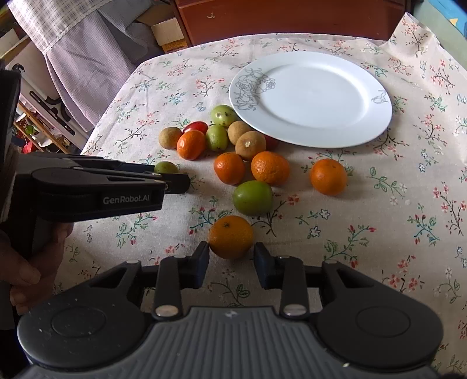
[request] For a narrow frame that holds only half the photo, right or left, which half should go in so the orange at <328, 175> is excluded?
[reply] left
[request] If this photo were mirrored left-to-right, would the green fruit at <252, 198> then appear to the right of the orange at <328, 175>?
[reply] yes
